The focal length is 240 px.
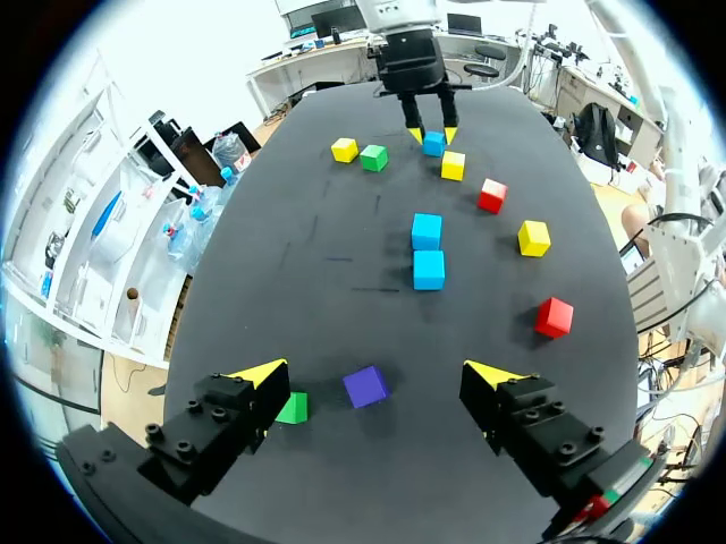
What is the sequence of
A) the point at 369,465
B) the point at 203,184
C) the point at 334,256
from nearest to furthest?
the point at 369,465 → the point at 334,256 → the point at 203,184

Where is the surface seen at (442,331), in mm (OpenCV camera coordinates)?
(69, 54, 227)

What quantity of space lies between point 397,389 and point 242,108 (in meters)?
2.997

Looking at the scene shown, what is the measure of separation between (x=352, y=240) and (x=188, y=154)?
1734 mm

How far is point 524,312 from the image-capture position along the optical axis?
21.8 cm

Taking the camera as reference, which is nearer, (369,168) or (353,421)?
(353,421)

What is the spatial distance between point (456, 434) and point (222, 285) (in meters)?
0.350

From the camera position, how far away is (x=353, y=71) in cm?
211.7

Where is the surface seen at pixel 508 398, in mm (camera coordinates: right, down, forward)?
(45, 41, 64)

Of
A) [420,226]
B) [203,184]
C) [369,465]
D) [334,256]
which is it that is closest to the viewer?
[369,465]

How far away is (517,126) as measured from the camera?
1.195 feet

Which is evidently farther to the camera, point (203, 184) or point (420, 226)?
point (203, 184)

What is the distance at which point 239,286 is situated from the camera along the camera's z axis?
11.53 inches

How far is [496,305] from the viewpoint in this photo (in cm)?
22.8

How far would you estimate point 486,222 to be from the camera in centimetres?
27.3

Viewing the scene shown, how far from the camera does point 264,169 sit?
1.348 ft

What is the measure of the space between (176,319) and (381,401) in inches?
61.46

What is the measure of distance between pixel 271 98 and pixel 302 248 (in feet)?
10.439

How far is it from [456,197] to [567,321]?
20.9 cm

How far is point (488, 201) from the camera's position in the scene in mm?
265

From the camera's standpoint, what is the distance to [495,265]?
24.7 centimetres

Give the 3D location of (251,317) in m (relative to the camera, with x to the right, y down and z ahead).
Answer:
(-0.154, 0.051, 0.269)

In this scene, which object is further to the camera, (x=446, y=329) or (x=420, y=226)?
(x=420, y=226)
